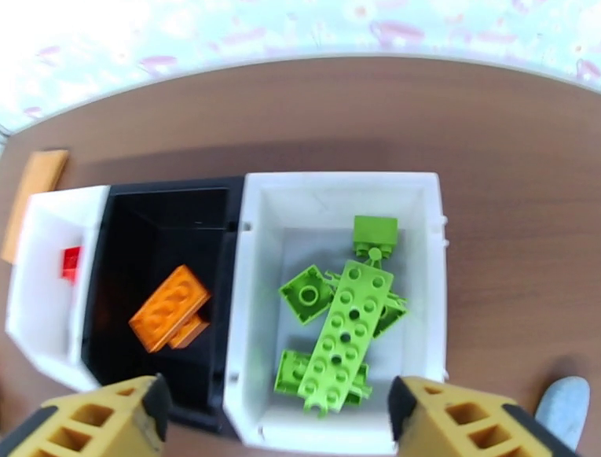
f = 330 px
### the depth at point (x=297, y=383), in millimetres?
Around 218 mm.

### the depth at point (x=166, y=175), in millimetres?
Around 314 mm.

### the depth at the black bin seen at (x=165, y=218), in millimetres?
Around 265 mm.

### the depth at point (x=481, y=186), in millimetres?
Around 258 mm.

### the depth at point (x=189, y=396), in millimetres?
Around 239 mm.

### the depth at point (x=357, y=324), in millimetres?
Around 196 mm.

